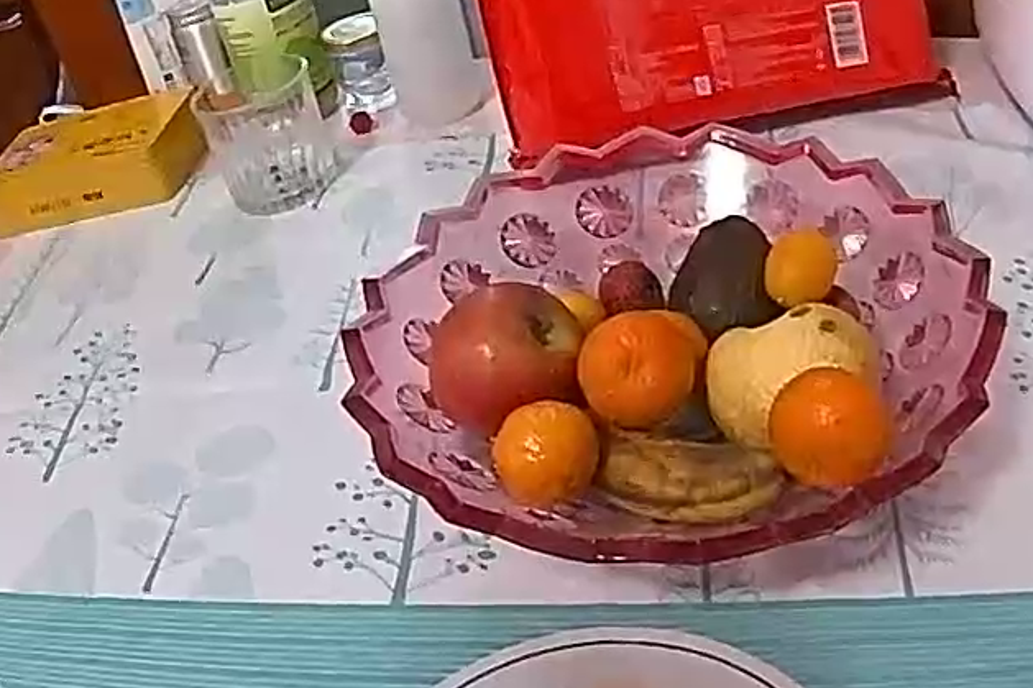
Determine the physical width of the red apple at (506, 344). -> 6.6 centimeters.
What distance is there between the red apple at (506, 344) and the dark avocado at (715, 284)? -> 10.3 centimeters.
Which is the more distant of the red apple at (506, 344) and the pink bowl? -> The pink bowl.
